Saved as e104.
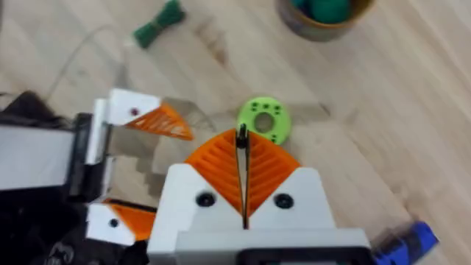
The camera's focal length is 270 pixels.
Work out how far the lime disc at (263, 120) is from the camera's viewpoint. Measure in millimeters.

474mm

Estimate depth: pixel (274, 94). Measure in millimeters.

473mm

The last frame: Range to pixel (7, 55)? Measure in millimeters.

473mm

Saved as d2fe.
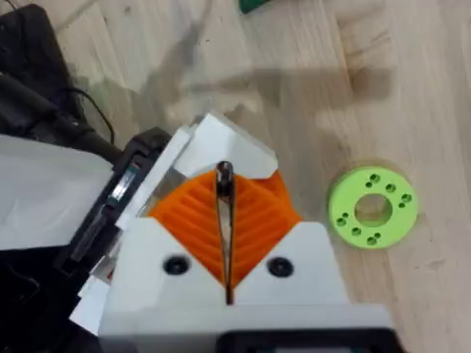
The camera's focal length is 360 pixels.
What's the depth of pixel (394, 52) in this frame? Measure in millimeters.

357mm

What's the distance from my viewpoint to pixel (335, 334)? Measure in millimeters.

95mm

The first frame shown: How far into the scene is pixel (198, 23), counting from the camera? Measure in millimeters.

466mm

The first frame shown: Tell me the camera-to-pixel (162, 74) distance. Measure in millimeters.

472mm

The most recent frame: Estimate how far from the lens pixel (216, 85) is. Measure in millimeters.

379mm

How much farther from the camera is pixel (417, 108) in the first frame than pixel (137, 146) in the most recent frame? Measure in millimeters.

272mm

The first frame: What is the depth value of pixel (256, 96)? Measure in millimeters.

474mm

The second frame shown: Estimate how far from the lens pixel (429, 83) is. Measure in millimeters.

361mm

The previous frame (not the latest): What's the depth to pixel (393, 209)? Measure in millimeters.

485mm

